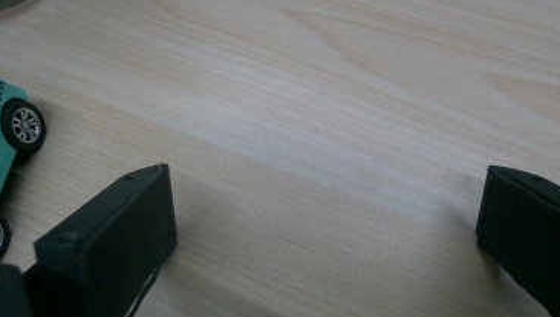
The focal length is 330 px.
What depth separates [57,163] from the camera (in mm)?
114

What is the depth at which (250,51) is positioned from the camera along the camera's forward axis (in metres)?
0.13

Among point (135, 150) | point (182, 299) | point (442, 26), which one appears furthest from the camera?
point (442, 26)

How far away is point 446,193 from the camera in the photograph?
0.338 feet

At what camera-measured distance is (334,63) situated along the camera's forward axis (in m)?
0.13

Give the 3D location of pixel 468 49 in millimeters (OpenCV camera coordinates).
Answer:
(77, -44, 130)

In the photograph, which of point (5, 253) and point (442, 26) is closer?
point (5, 253)

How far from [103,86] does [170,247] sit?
7.5cm

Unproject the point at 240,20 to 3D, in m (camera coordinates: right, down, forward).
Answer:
(-0.017, -0.059, 0.143)

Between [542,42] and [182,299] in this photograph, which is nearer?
[182,299]

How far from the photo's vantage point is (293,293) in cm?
9.2

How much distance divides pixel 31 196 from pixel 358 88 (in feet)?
0.38

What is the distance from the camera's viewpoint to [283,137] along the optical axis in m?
0.12

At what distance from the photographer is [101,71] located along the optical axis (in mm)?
133

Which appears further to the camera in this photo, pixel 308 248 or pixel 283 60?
pixel 283 60

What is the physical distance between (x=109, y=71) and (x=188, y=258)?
0.08 meters

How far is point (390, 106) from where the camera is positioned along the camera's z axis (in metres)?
0.12

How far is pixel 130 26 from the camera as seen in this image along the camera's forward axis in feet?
0.47

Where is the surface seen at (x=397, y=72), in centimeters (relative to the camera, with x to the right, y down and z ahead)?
(4.5, -3.3, 12.6)

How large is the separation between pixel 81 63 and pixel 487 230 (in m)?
0.15

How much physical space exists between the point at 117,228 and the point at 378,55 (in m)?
0.11

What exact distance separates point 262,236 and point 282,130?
0.122 ft

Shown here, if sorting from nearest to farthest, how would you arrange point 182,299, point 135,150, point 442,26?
point 182,299 < point 135,150 < point 442,26
